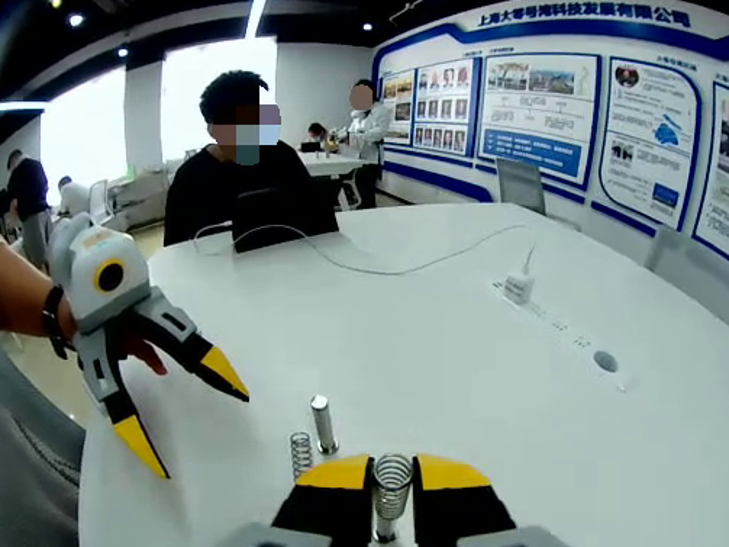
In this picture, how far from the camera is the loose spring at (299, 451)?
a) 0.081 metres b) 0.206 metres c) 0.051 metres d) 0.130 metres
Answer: b)
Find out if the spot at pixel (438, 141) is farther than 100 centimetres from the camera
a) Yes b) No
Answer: a)
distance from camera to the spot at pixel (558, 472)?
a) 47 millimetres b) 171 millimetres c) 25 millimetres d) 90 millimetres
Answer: b)
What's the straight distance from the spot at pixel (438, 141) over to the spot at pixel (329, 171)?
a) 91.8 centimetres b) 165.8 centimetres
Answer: b)
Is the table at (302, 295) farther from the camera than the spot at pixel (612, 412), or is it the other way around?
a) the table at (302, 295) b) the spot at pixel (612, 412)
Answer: a)
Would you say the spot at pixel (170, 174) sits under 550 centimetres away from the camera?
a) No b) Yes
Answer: b)
